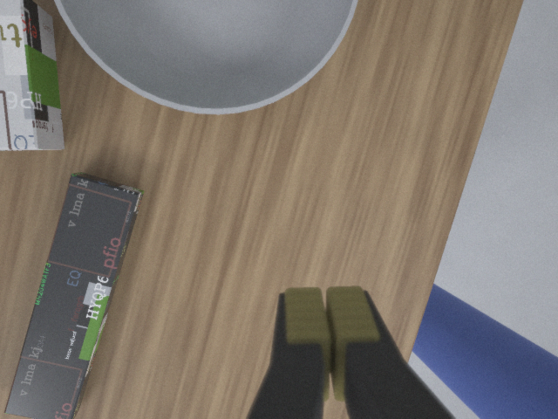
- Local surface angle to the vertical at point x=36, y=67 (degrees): 0
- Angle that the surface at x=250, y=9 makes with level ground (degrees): 0
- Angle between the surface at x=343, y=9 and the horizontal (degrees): 78
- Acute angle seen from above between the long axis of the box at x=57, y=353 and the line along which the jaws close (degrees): 70
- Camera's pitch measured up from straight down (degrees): 12
